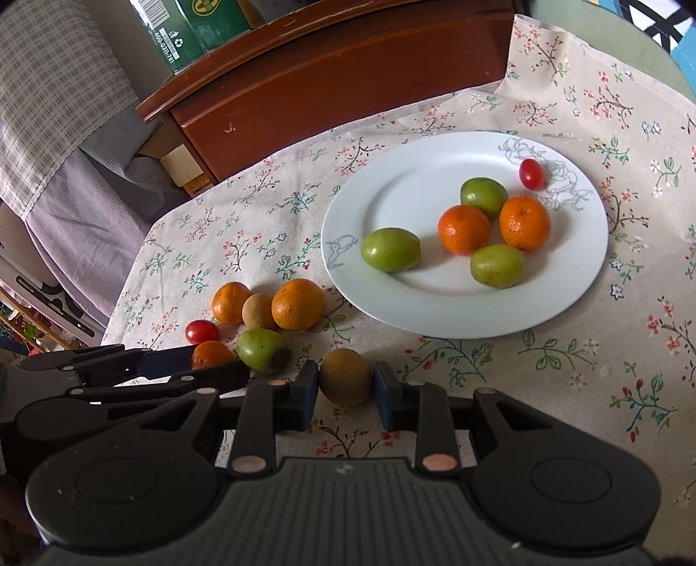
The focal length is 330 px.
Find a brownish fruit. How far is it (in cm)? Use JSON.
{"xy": [345, 377], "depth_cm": 13.5}
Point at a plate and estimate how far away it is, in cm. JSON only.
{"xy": [348, 270], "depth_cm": 20.8}
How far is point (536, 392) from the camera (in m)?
0.132
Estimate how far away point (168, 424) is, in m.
0.073
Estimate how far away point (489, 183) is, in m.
0.185
